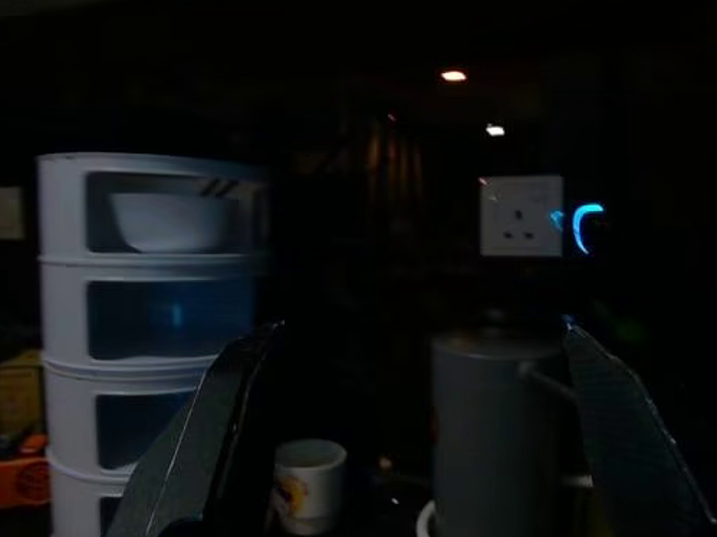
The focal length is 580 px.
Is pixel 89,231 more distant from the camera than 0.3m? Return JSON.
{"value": true}

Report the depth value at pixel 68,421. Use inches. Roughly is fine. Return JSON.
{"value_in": 21}

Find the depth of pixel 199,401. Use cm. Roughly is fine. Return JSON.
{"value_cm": 8}

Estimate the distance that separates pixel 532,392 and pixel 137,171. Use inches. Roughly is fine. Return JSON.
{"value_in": 16}

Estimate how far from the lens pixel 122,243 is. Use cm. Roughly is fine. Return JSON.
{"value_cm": 56}

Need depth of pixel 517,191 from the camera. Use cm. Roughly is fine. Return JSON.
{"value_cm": 59}

